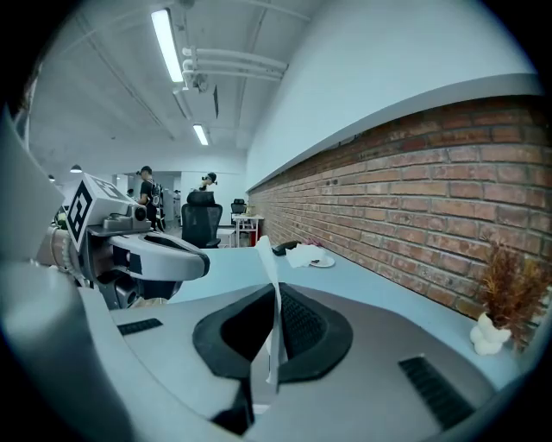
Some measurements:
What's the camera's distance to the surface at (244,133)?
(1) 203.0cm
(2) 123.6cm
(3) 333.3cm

3

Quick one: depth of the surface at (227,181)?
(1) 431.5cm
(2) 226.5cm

1

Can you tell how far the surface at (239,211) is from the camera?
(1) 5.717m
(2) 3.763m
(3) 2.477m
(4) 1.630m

2

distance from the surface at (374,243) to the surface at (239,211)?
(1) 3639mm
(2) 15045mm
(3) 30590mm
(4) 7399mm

1

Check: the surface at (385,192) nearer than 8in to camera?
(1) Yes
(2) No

2

